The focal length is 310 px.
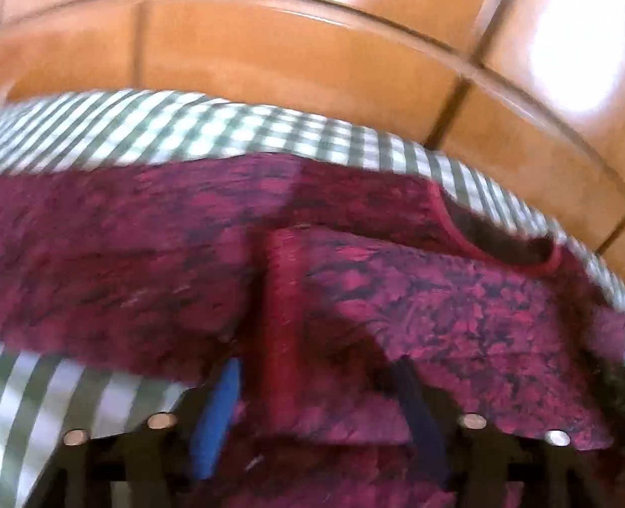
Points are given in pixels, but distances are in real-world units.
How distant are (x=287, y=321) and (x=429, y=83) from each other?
32.1 centimetres

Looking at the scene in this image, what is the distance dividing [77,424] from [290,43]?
0.379m

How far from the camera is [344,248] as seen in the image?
0.489 feet

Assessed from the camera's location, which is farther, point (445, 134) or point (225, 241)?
point (445, 134)

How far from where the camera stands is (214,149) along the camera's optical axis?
9.41 inches

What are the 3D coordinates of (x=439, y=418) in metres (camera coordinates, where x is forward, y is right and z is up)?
(0.073, 0.036, -0.046)

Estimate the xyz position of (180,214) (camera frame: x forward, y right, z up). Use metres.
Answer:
(0.161, -0.073, 0.023)

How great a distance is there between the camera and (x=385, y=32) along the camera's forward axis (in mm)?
271

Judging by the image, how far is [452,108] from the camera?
1.038ft

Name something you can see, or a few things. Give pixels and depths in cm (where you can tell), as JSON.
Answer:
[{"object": "green-and-white checked cloth", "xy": [167, 125], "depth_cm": 25.2}, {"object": "red hem band", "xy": [283, 331]}]

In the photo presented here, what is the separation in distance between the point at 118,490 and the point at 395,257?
167 millimetres

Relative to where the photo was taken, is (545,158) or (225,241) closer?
(225,241)

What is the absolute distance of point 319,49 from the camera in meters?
0.297

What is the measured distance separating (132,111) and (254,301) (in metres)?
0.264

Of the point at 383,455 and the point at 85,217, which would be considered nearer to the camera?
the point at 383,455

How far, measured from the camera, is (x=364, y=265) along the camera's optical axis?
147 millimetres

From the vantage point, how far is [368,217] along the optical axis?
192mm

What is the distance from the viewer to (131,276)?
136 millimetres
